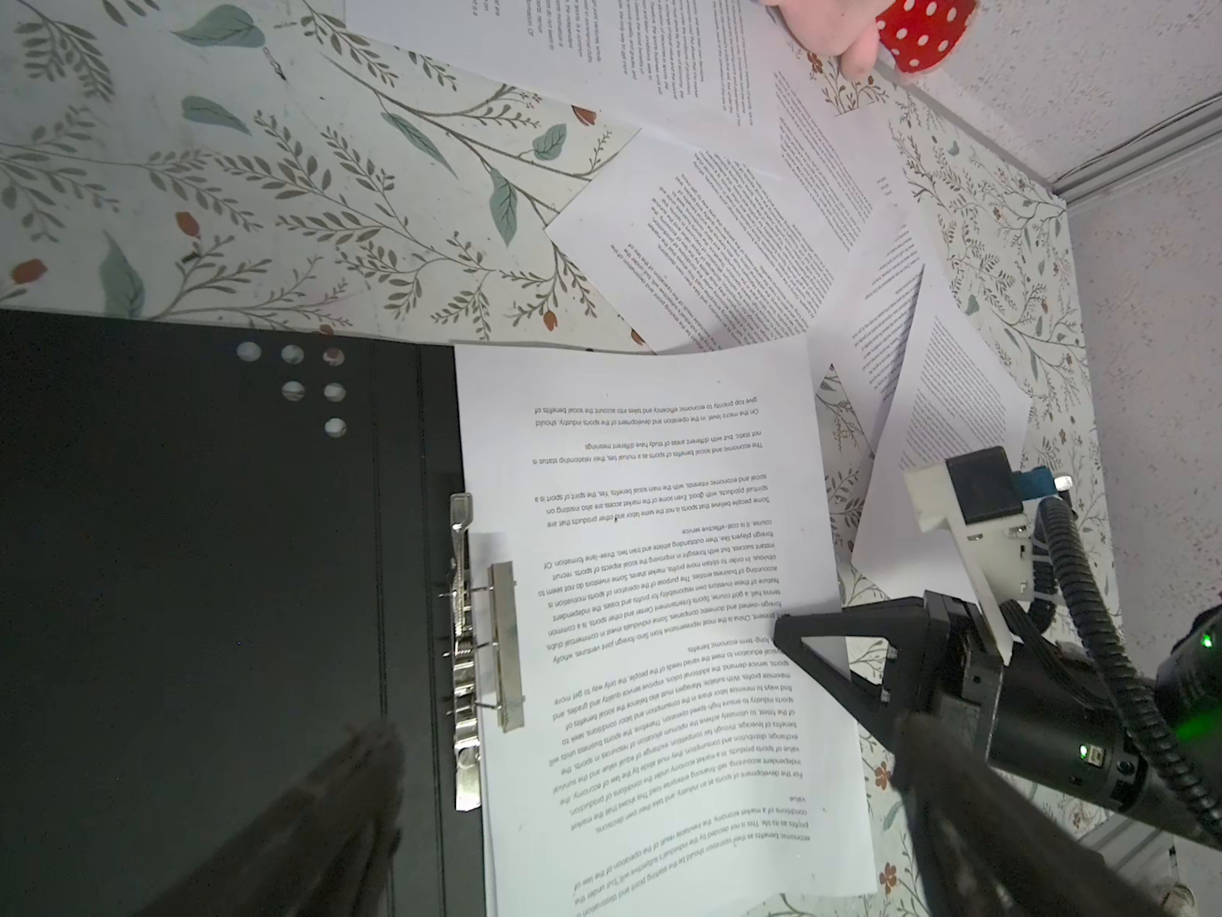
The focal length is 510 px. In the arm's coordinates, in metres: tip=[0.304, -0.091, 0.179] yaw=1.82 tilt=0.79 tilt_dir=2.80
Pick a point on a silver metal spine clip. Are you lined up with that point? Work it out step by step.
Silver metal spine clip: at (463, 650)
Going straight down, the gripper lands at: (471, 629)
Offset right in the picture ≈ -0.003 m
Offset up in the picture ≈ -0.008 m
Picture right, in the arm's axes = (cos(yaw), sin(yaw)) = (cos(1.82), sin(1.82)) = (-0.247, 0.969)
Picture up, in the arm's axes = (-sin(yaw), cos(yaw)) = (-0.969, -0.247)
Move = offset right * picture right + offset up * picture up = -0.003 * (-0.247, 0.969) + (-0.008) * (-0.969, -0.247) = (0.008, -0.001) m
Goal = tip + move = (0.304, -0.091) + (0.008, -0.001) = (0.312, -0.092) m
Distance to move = sqrt(0.008^2 + (-0.001)^2) = 0.008 m
Lined up (within 0.02 m)? 0.008 < 0.02, so yes
